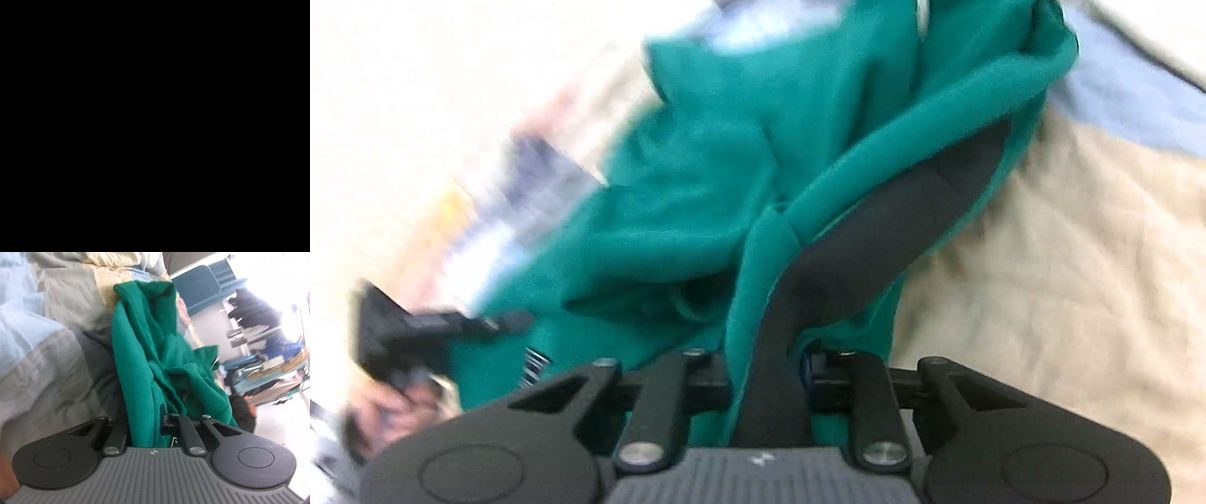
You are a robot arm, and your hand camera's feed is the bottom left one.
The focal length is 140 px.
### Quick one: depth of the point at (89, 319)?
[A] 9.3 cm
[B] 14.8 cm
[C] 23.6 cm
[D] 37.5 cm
[C] 23.6 cm

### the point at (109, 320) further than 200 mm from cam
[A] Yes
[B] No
[A] Yes

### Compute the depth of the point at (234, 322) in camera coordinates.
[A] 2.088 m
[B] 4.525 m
[A] 2.088 m

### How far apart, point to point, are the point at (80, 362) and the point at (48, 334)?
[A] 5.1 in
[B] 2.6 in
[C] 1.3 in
[B] 2.6 in

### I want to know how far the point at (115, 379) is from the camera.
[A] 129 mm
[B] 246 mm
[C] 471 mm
[B] 246 mm

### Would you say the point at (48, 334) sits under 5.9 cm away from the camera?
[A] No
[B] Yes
[A] No

